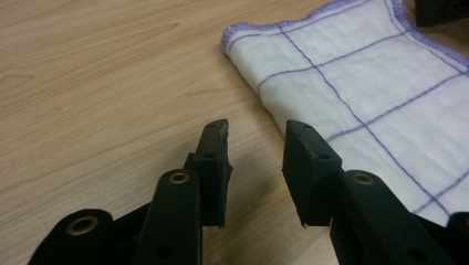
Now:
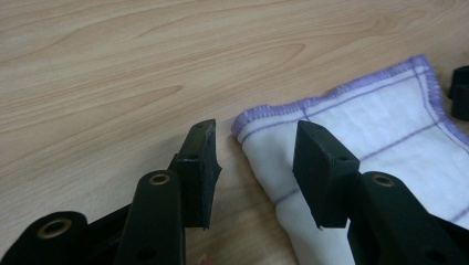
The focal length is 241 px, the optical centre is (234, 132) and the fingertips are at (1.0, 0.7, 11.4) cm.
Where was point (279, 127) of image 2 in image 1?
[258, 37]
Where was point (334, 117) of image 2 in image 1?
[307, 32]
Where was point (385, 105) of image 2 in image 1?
[354, 21]
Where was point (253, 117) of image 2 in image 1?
[236, 29]
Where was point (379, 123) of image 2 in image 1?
[349, 34]
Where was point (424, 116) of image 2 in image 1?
[390, 28]
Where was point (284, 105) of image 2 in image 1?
[263, 25]
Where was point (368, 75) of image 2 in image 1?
[338, 0]
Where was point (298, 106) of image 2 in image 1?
[275, 25]
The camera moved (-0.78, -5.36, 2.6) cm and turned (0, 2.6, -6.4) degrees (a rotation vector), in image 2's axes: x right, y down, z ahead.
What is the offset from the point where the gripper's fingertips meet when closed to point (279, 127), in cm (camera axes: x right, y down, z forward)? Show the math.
Same point in image 1: (258, 37)
Lens distortion: small
Without the rotation = (258, 37) rotated by (0, -2.6, 6.4) degrees = (257, 40)
Disparity in y = 40 - 127 = -87 px
Pixels from centre = 40 - 132 = -92 px
Depth = (focal length × move down - pixels from centre × move ahead) / disparity = (241 × (-5.36) - (-92) × 2.6) / (-87) = (-1291.76 - (-239.2)) / (-87) = -1052.56 / (-87) = 12.1 cm
Right of the camera = (x - centre x) × depth / focal length = (279 - 234) × 12.1 / 241 = 2.3 cm
Down from the camera = (y - centre y) × depth / focal length = (127 - 132) × 12.1 / 241 = -0.3 cm
Offset = (right, down, depth) - fingertips = (2.3, -0.3, 12.1) - (1.0, 0.7, 11.4) = (1.3, -1.0, 0.7) cm
Would closing now pinch that exact spot? maybe
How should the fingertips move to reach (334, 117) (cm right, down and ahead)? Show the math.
Same point in image 1: (307, 32)
Lens distortion: small
Without the rotation = (307, 32) rotated by (0, -2.6, 6.4) degrees = (306, 41)
Disparity in y = 41 - 117 = -76 px
Pixels from centre = 41 - 132 = -91 px
Depth = (focal length × move down - pixels from centre × move ahead) / disparity = (241 × (-5.36) - (-91) × 2.6) / (-76) = (-1291.76 - (-236.6)) / (-76) = -1055.16 / (-76) = 13.9 cm
Right of the camera = (x - centre x) × depth / focal length = (334 - 234) × 13.9 / 241 = 5.8 cm
Down from the camera = (y - centre y) × depth / focal length = (117 - 132) × 13.9 / 241 = -0.9 cm
Offset = (right, down, depth) - fingertips = (5.8, -0.9, 13.9) - (1.0, 0.7, 11.4) = (4.8, -1.6, 2.5) cm
Would closing now pinch that exact spot? no
